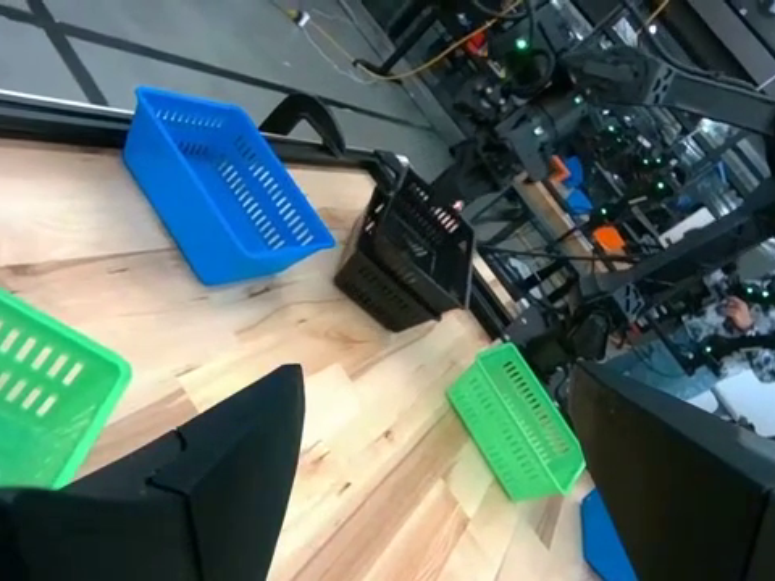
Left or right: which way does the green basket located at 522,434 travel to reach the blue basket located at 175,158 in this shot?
left

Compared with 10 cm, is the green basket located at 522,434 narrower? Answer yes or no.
No

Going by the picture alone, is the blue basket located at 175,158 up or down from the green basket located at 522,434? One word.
up

